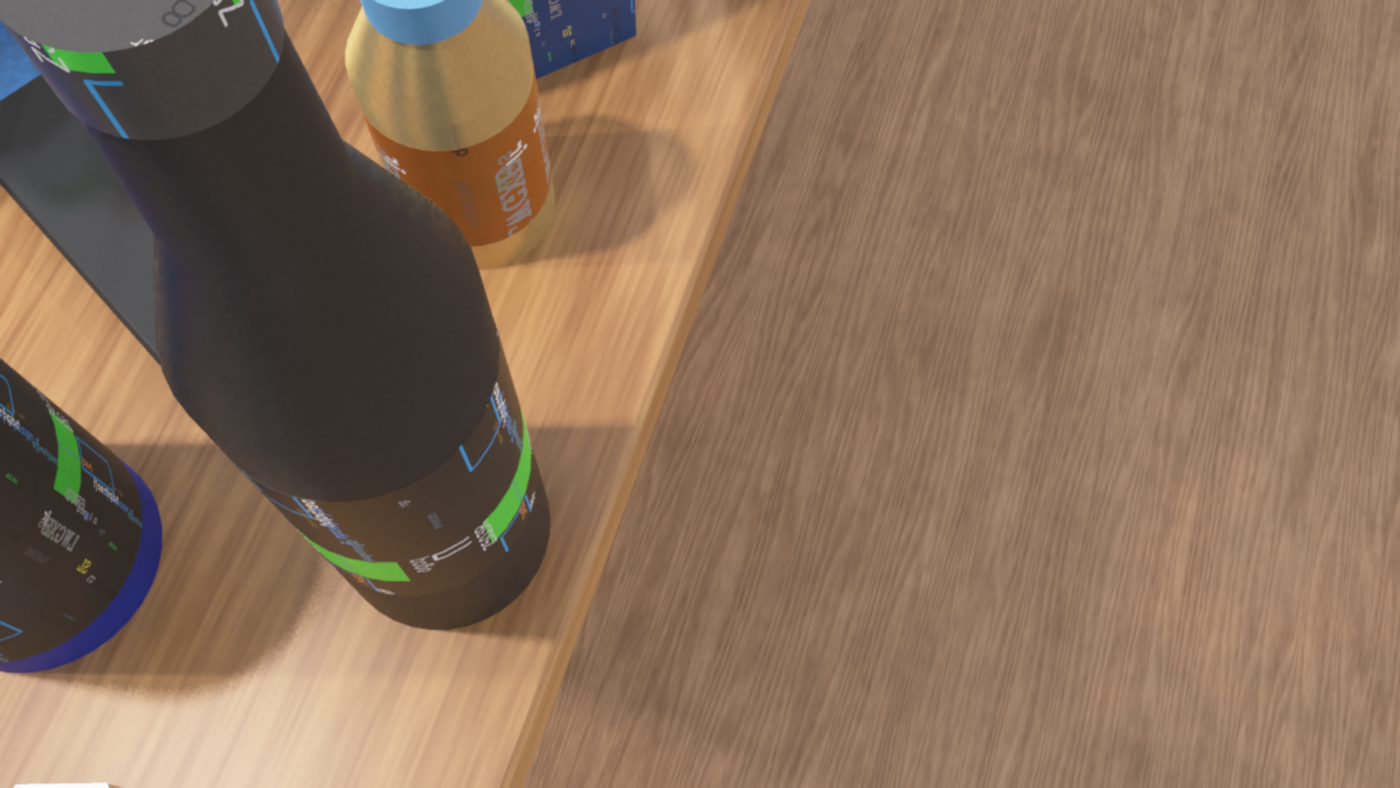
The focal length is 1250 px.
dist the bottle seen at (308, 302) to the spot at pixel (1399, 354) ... 1289mm
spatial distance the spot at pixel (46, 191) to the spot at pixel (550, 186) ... 157mm
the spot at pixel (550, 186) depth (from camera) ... 388mm
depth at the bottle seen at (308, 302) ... 195mm
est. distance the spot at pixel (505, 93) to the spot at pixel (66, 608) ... 172mm
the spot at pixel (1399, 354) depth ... 1239mm
